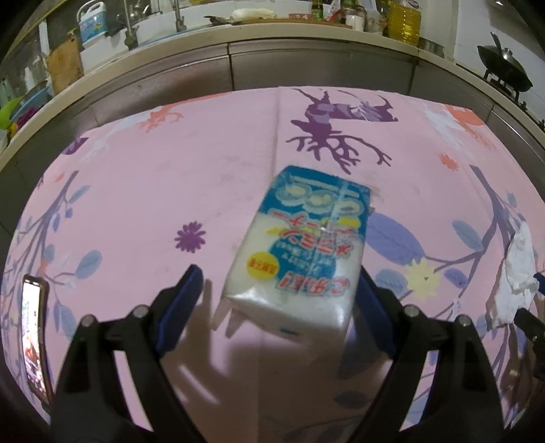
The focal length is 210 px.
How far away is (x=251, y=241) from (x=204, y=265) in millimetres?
59

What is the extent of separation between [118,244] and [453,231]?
0.29 m

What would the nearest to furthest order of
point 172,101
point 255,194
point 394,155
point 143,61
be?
point 255,194
point 394,155
point 143,61
point 172,101

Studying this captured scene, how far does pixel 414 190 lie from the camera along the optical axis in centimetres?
16.1

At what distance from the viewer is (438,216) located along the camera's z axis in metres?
0.14

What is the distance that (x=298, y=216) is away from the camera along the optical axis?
0.10 metres

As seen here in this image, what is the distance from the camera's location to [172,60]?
0.34m

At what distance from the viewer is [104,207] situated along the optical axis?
6.67 inches

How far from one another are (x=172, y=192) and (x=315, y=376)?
180mm

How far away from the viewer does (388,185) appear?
16.6 cm

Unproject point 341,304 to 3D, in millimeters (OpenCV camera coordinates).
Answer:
(26, 34, 74)

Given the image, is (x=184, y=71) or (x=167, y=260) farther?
(x=184, y=71)

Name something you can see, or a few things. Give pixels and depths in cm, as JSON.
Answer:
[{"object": "tissue pack", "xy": [300, 245], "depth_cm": 8.9}]

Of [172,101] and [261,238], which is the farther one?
[172,101]

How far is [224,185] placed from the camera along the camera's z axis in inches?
6.85

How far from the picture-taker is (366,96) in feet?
1.00

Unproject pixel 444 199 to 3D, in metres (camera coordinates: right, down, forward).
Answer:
(0.162, -0.016, 0.154)

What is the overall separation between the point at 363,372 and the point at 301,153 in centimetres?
18.5
